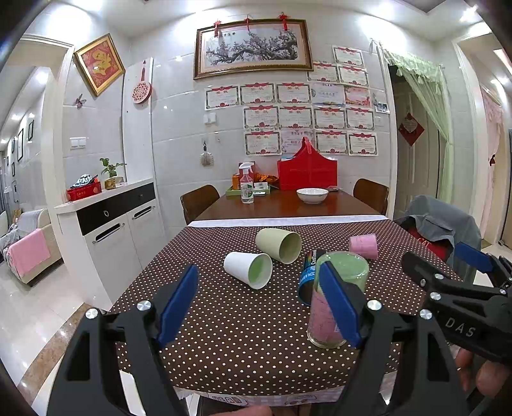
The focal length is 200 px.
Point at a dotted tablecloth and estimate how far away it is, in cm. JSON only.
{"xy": [243, 336], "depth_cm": 26.4}
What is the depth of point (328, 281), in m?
0.102
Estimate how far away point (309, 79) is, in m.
1.253
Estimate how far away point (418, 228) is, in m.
0.664
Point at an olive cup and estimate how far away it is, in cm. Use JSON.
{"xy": [279, 245], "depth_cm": 43.5}
